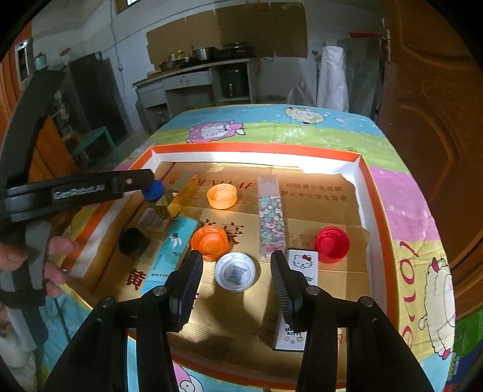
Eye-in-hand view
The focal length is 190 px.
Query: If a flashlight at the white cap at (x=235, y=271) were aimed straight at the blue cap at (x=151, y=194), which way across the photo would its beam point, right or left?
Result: left
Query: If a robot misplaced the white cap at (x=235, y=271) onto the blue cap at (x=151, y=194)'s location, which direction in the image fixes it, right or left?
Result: right
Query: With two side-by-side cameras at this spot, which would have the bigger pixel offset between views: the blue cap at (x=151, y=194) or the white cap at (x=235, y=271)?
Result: the white cap
